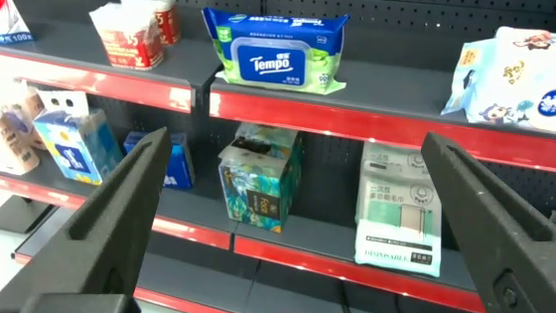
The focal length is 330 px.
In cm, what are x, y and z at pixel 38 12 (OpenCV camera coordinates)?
(-49.5, -29.8, 67.4)

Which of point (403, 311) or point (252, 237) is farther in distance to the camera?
point (403, 311)

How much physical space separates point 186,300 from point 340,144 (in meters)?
0.633

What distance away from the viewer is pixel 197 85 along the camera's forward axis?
48.4 centimetres

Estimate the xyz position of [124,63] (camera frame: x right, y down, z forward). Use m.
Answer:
(-0.236, -0.144, 0.505)

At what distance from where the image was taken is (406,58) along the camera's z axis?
0.564 meters

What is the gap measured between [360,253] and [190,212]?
0.399m

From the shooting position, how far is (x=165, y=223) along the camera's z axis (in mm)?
759

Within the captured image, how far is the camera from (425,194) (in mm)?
731

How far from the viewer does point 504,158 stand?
43.2 centimetres

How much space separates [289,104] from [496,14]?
43.7cm

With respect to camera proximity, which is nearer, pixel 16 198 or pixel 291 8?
pixel 291 8

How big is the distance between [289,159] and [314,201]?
195 mm

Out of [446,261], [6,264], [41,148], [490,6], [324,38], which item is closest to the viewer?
[324,38]

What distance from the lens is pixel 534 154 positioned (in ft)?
1.385

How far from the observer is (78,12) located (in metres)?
0.675

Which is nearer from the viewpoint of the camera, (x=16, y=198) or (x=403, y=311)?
(x=403, y=311)

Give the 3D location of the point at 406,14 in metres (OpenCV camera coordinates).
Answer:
(0.244, -0.269, 0.624)

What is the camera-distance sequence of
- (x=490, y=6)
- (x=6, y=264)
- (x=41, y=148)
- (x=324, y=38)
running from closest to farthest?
(x=324, y=38) < (x=490, y=6) < (x=41, y=148) < (x=6, y=264)

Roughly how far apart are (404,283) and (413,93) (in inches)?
16.65

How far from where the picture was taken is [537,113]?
400mm

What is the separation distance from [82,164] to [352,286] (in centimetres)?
82.9

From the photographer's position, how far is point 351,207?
81.4cm
